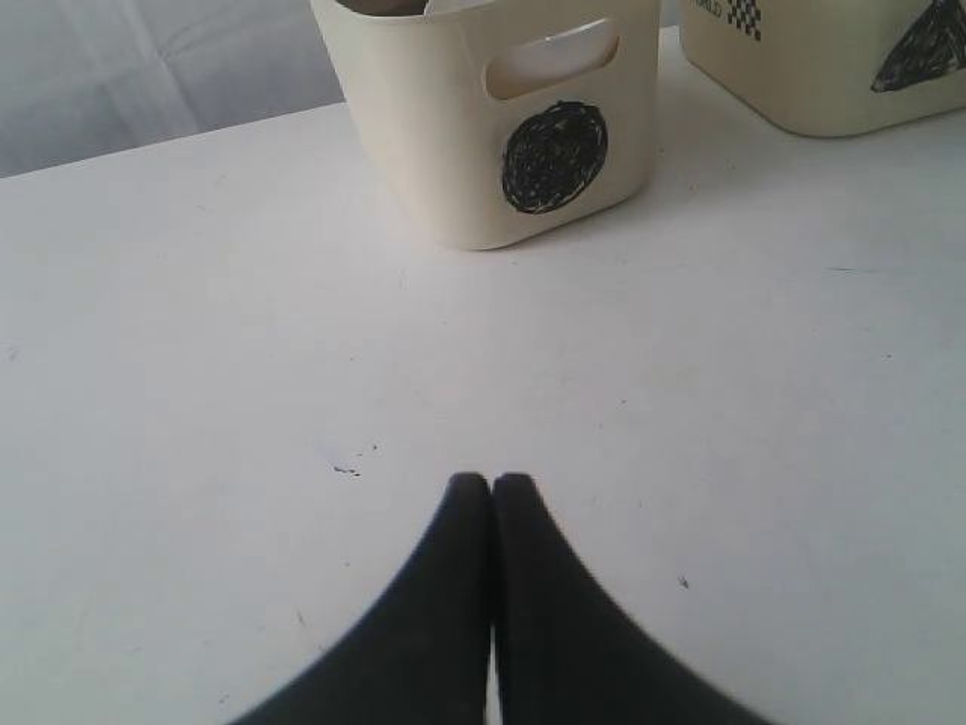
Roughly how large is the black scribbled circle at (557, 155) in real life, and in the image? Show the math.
Real size: about 6.7 cm
Edges: (502, 185), (605, 130)
Size in pixels = sqrt((605 - 502)^2 + (185 - 130)^2) = 117 px
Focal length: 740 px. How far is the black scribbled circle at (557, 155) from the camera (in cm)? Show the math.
Distance = focal length * real size / size in pixels = 740 * 6.7 / 117 = 42.4 cm
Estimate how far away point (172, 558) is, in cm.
30.7
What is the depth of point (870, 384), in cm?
31.9
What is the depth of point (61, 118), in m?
0.722
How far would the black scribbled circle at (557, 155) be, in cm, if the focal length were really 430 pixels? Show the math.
Distance = focal length * real size / size in pixels = 430 * 6.7 / 117 = 24.6 cm
